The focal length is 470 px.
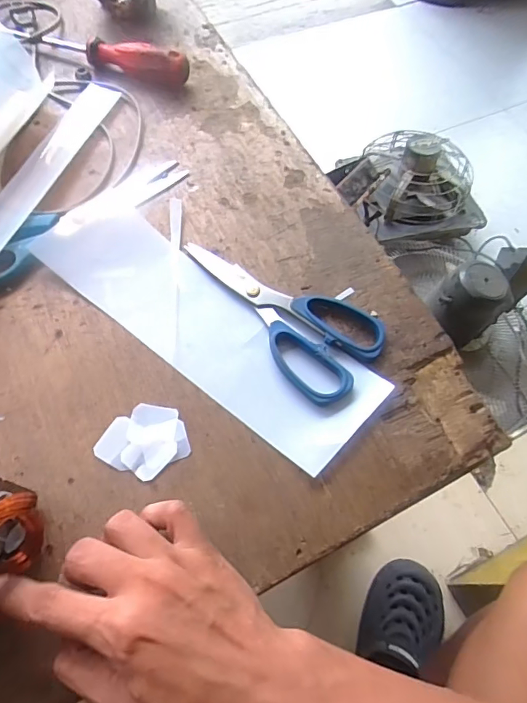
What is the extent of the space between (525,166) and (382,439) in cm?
148.3

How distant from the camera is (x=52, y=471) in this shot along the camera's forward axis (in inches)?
12.55

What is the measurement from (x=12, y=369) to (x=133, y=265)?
12.3 cm

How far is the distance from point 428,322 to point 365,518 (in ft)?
0.538

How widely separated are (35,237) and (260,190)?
0.653 feet

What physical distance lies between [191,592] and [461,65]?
206.5 centimetres

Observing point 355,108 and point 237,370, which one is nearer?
point 237,370

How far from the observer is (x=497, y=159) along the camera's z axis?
1513mm

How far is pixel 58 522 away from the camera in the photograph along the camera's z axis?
1.001 ft

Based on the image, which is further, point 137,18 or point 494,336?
point 494,336

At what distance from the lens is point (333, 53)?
5.675 feet

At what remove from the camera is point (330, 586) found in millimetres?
730

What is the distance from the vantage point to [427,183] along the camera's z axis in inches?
45.19

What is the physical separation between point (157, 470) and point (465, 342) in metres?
0.832

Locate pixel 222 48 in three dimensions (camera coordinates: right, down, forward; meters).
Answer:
(-0.046, -0.339, 0.526)

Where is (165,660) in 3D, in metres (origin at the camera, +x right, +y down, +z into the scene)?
(-0.047, 0.149, 0.227)

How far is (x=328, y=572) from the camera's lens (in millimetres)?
740

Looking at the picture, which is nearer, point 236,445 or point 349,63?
point 236,445

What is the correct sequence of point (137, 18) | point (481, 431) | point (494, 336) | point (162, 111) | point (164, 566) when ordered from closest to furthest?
point (164, 566)
point (481, 431)
point (162, 111)
point (137, 18)
point (494, 336)

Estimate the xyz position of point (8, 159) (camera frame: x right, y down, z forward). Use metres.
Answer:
(-0.233, -0.176, 0.429)

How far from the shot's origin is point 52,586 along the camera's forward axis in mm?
247

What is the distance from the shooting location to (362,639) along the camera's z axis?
69.3 centimetres

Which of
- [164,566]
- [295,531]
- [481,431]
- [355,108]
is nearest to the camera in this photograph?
[164,566]
